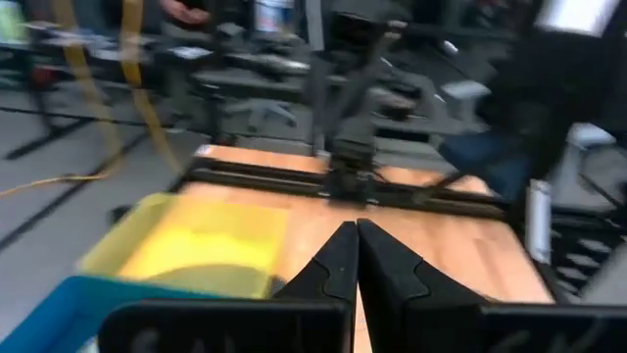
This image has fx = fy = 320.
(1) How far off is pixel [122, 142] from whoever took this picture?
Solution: 2.53 metres, roughly.
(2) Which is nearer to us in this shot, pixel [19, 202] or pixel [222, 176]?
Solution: It's pixel [222, 176].
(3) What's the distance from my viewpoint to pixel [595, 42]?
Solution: Roughly 0.50 metres.
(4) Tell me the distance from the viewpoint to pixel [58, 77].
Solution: Estimated at 3.52 metres.
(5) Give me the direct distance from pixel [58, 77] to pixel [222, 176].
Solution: 4.02 metres or so.
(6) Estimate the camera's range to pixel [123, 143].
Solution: It's about 2.53 metres away.
